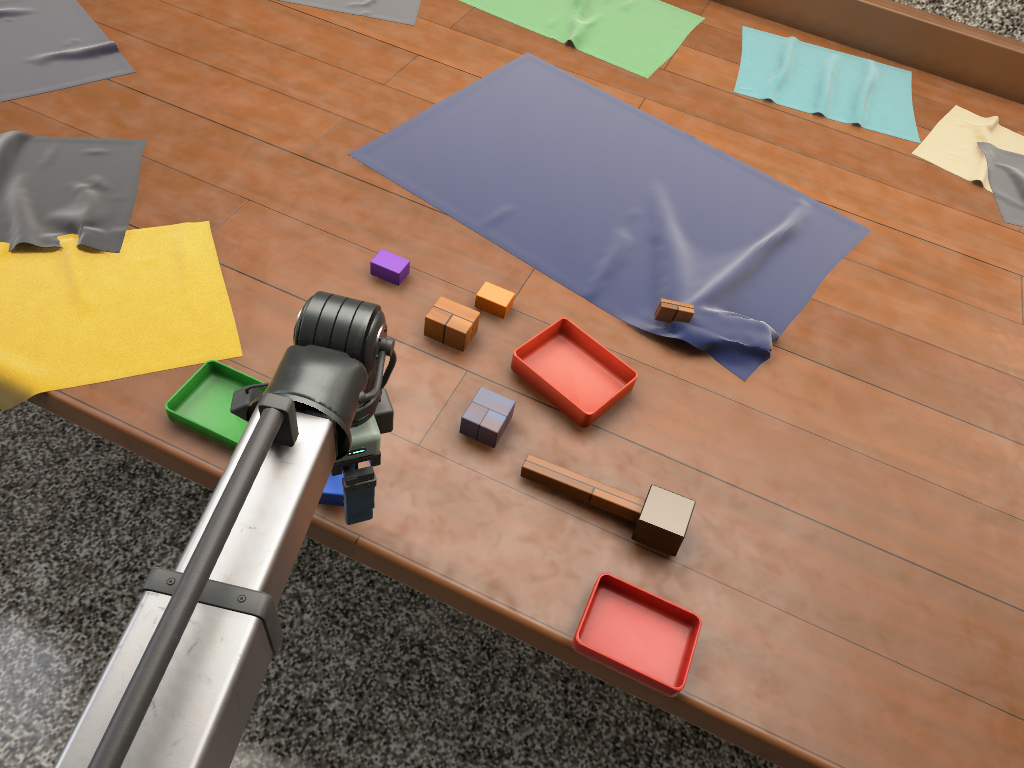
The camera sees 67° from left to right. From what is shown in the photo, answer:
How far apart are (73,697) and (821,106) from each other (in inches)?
73.53

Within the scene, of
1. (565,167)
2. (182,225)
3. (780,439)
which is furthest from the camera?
(565,167)

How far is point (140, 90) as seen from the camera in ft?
4.377

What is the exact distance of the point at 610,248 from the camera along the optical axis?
4.070 ft

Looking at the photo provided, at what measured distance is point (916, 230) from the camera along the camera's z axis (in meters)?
1.404

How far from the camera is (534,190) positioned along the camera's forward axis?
4.310ft

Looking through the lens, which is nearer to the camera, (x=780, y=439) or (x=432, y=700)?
(x=780, y=439)

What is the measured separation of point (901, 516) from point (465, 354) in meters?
0.605

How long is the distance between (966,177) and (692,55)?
625 millimetres

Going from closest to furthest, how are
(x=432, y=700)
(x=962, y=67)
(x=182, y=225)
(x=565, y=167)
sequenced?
(x=182, y=225) → (x=565, y=167) → (x=432, y=700) → (x=962, y=67)

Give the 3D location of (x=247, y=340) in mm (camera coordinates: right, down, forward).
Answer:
(-349, -57, 1016)

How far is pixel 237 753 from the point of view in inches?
54.08

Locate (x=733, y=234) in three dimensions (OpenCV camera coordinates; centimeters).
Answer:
(37.9, -25.6, 131.6)

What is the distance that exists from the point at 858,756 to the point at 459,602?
1.443ft

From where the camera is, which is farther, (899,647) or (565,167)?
(565,167)

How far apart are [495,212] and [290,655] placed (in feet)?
3.061

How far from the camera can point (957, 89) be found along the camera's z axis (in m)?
1.799

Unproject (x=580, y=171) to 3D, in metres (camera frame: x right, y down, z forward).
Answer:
(0.122, -0.378, 1.369)

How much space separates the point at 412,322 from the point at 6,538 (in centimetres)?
108.3

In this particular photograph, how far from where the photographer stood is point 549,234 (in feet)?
4.083

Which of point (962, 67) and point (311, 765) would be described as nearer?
point (311, 765)

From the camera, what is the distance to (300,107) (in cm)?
137.1

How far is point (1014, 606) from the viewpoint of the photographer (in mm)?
926
